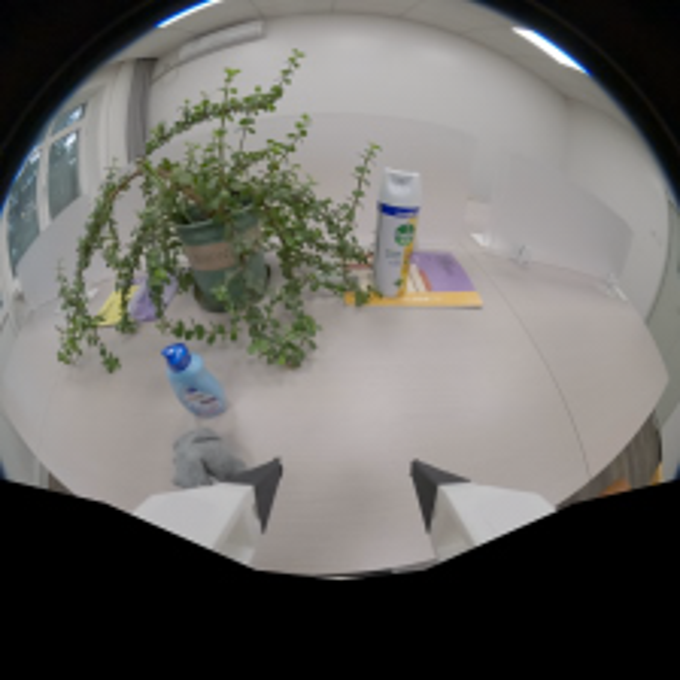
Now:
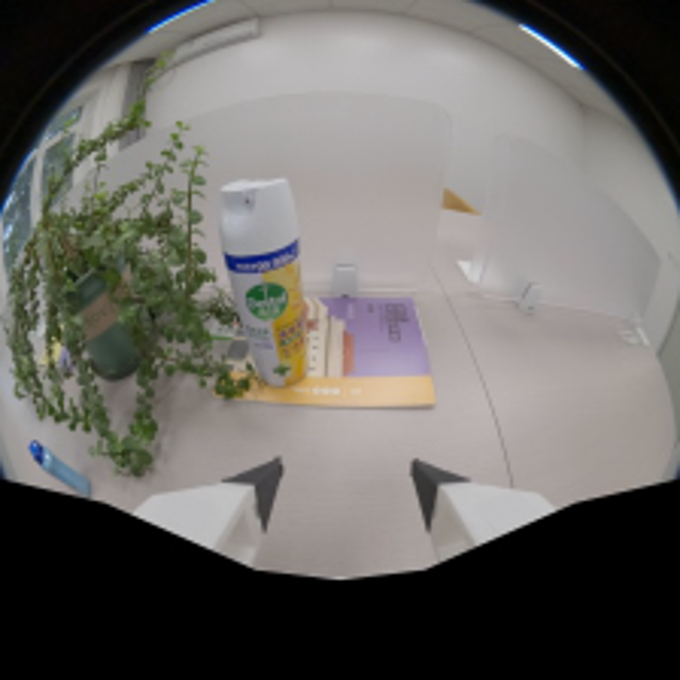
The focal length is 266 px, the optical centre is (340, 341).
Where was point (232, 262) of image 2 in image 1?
[392, 210]
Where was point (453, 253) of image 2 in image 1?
[468, 228]
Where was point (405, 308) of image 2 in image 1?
[450, 258]
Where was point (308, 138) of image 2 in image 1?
[391, 144]
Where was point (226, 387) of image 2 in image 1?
[357, 297]
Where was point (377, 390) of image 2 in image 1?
[450, 298]
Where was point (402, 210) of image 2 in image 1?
[445, 196]
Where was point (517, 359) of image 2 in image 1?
[522, 290]
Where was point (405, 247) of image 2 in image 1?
[446, 219]
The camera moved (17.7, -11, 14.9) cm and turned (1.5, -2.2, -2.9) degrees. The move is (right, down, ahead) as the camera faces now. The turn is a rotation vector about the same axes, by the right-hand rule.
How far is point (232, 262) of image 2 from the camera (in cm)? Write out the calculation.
Same point in image 1: (392, 210)
Lens distortion: too large to triangulate
Estimated depth: about 18.4 cm
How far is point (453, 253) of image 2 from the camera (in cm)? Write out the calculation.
Same point in image 1: (468, 228)
Lens distortion: too large to triangulate
Estimated depth: about 55.6 cm
